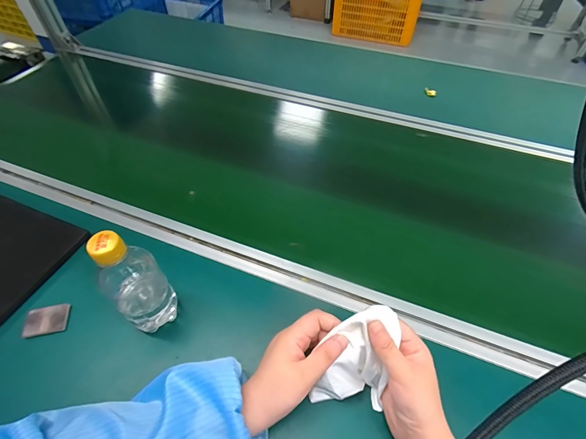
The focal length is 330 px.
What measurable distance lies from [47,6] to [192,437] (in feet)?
4.30

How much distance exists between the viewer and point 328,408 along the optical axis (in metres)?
0.36

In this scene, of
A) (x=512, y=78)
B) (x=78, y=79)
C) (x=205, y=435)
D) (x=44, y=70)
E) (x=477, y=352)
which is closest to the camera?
(x=205, y=435)

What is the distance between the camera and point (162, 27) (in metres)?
1.24

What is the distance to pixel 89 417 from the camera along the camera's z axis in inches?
11.77

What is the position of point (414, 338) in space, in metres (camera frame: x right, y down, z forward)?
(0.126, 0.123, 0.338)

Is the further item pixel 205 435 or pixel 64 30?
pixel 64 30

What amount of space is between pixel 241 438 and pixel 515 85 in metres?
0.95

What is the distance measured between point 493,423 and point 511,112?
3.001 feet

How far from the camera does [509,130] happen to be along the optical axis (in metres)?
0.83

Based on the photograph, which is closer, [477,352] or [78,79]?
[477,352]

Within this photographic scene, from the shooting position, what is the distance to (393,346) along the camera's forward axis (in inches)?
12.52

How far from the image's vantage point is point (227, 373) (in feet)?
1.03

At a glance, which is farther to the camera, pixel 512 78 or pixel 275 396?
pixel 512 78

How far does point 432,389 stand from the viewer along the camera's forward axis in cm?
31.4

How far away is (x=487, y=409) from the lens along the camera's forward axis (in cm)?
38.3

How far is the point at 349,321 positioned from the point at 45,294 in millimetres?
412

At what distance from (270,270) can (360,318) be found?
186mm

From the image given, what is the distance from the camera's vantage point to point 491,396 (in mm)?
385

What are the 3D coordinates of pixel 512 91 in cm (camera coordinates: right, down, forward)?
(54.5, -31.7, 80.7)

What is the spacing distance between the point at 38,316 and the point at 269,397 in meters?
0.32

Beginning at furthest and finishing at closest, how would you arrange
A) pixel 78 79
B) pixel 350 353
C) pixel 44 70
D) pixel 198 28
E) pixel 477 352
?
pixel 198 28
pixel 78 79
pixel 44 70
pixel 477 352
pixel 350 353

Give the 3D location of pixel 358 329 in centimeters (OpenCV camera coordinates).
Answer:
(6.6, 11.2, 33.1)
